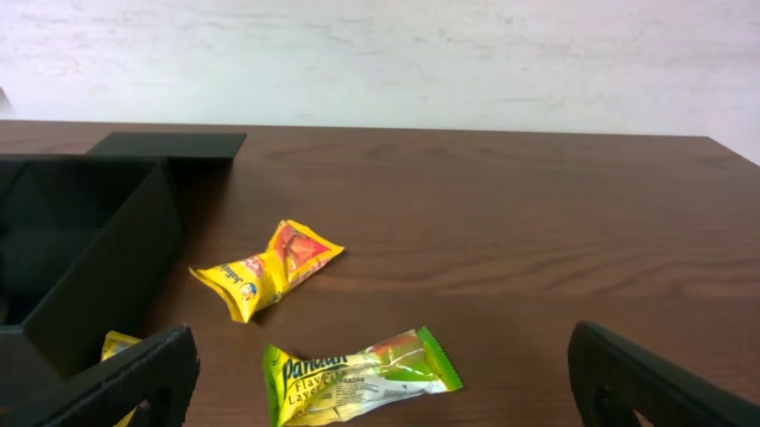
the green pandan packet at (355, 378) side-to-side offset (mm; count right as positive) = -14
Tool tip up/down in camera frame to the green pandan packet at (355, 378) = down
gripper advance to level with the green pandan packet at (355, 378) (mm) = 105
